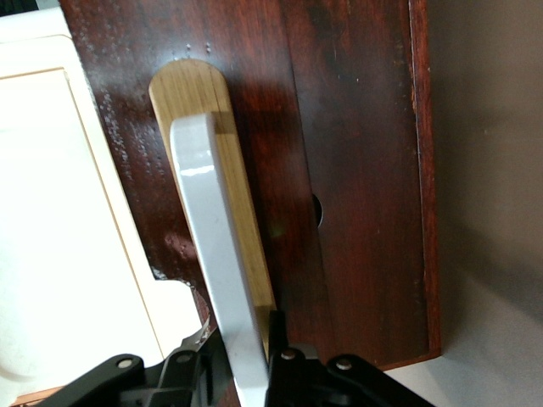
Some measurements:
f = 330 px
Checking: how far is the pale strip near (x=242, y=213) from my camera right now? Tell me briefly.

The depth of the pale strip near (x=242, y=213) is 0.134 m.

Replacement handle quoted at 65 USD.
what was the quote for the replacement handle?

The replacement handle was quoted at 65 USD.

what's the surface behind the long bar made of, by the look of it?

dark, glossy wood

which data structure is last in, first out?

a stack

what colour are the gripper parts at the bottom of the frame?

The gripper parts are black.

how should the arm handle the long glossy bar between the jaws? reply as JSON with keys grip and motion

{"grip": "close on both sides of the bar with light, even force", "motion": "move slowly and avoid twisting"}

